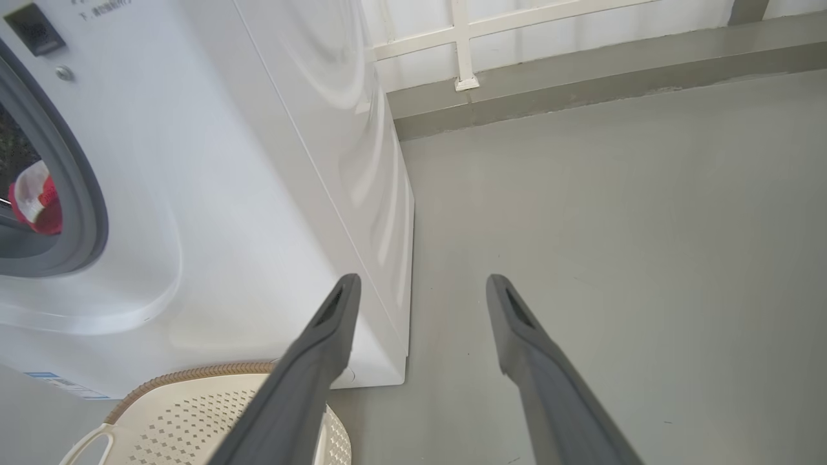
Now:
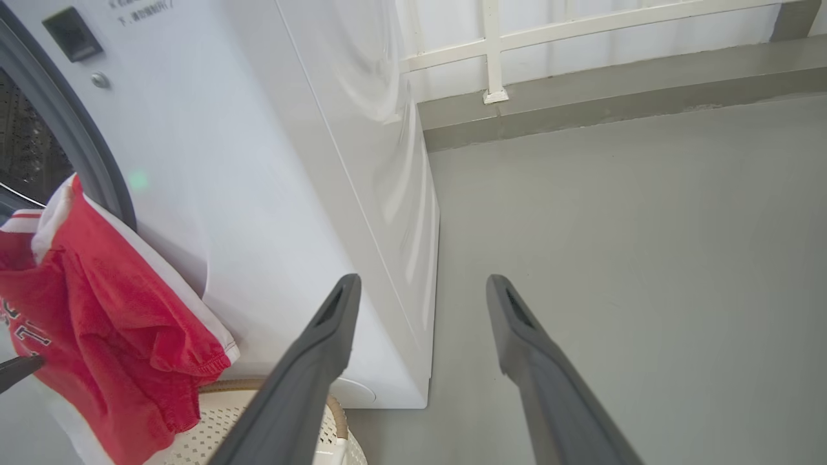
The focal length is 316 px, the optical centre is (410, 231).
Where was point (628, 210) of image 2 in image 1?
[593, 190]
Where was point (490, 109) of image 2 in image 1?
[462, 96]
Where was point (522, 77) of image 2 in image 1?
[493, 63]
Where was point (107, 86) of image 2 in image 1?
[71, 79]
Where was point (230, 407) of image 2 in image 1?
[212, 394]
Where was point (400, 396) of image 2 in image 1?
[378, 374]
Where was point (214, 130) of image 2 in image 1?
[177, 118]
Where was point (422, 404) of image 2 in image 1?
[400, 381]
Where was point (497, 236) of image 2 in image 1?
[470, 219]
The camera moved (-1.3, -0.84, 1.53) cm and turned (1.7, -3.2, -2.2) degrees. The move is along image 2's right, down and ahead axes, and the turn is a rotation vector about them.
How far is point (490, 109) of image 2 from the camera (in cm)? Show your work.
Same point in image 1: (462, 96)
Lens distortion: small
Without the rotation = (462, 96) rotated by (-1.7, 3.2, 2.2) degrees = (485, 108)
Shift in x = 485 - 490 = -5 px, too small to triangulate
Depth by eye ≈ 89.4 cm
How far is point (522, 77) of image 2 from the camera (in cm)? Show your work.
Same point in image 1: (493, 63)
Lens distortion: small
Without the rotation = (493, 63) rotated by (-1.7, 3.2, 2.2) degrees = (517, 76)
Shift in x = 517 - 522 = -5 px, too small to triangulate
Depth by eye ≈ 98.4 cm
